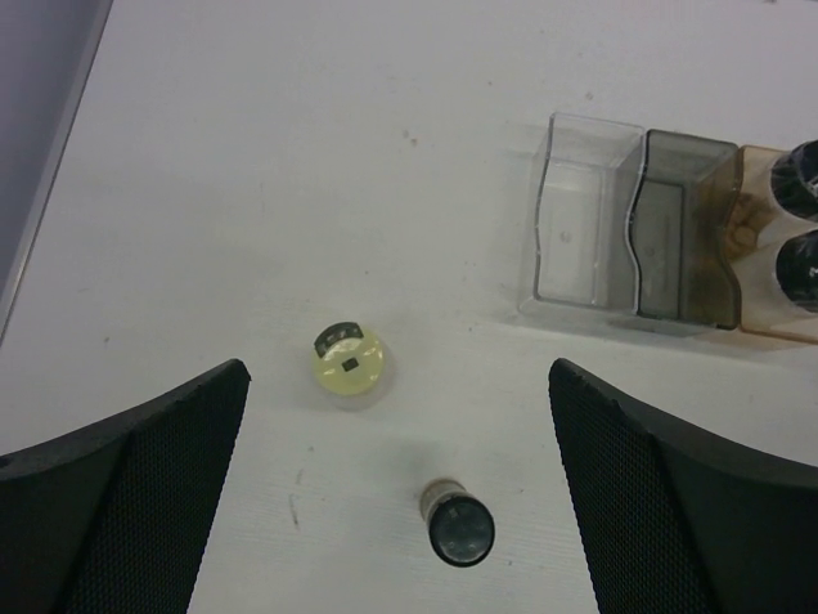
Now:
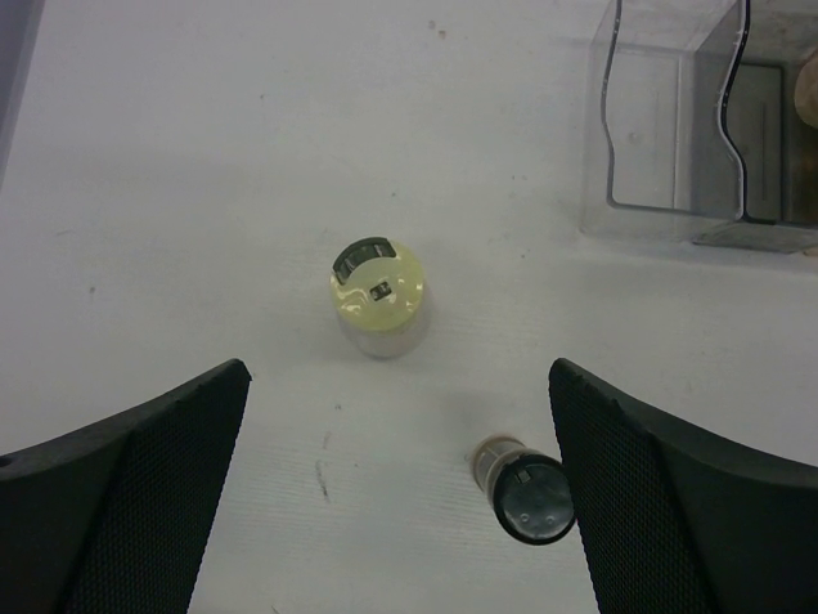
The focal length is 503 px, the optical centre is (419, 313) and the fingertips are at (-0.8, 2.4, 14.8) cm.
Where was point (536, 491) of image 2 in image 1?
[461, 525]
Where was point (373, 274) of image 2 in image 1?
[344, 352]
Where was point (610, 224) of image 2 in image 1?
[541, 308]
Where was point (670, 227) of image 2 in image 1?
[588, 313]
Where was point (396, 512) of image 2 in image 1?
[354, 540]
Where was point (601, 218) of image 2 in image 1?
[533, 302]
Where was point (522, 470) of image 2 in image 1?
[452, 508]
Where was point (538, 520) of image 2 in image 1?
[462, 548]
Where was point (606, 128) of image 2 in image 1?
[537, 230]
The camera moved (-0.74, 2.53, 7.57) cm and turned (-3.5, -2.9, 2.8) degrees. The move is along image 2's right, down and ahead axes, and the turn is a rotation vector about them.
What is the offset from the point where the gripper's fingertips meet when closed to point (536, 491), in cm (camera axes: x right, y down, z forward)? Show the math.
Match in image 1: (461, 525)
Lens distortion: small
Corrected for the turn = (461, 525) rotated by (3.5, 2.9, -2.8) degrees = (495, 488)
Parallax in x = 495 - 536 = -41 px
Pixels from centre = 495 - 419 = 76 px
Depth = (focal length * move right - pixels from centre * move ahead) / parallax = (503 * (-0.74) - 76 * 7.57) / (-41) = (-372.22 - 575.32) / (-41) = -947.54 / (-41) = 23.1 cm
Right of the camera = (x - centre x) * depth / focal length = (536 - 419) * 23.1 / 503 = 5.4 cm
Down from the camera = (y - centre y) * depth / focal length = (491 - 313) * 23.1 / 503 = 8.2 cm
Offset = (right, down, depth) - fingertips = (5.4, 8.2, 23.1) - (-0.8, 2.4, 14.8) = (6.2, 5.8, 8.3) cm
Is that point where the fingertips would close? no
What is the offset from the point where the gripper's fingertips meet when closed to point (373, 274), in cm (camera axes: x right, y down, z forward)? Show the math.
Match in image 1: (344, 352)
Lens distortion: small
Corrected for the turn = (344, 352) rotated by (3.5, 2.9, -2.8) degrees = (371, 324)
Parallax in y = 324 - 274 = 50 px
Pixels from centre = 324 - 313 = 11 px
Depth = (focal length * move down - pixels from centre * move ahead) / parallax = (503 * 2.53 - 11 * 7.57) / 50 = (1272.59 - 83.27) / 50 = 1189.32 / 50 = 23.8 cm
Right of the camera = (x - centre x) * depth / focal length = (373 - 419) * 23.8 / 503 = -2.2 cm
Down from the camera = (y - centre y) * depth / focal length = (274 - 313) * 23.8 / 503 = -1.8 cm
Offset = (right, down, depth) - fingertips = (-2.2, -1.8, 23.8) - (-0.8, 2.4, 14.8) = (-1.4, -4.2, 9.0) cm
Is that point where the fingertips would close? no
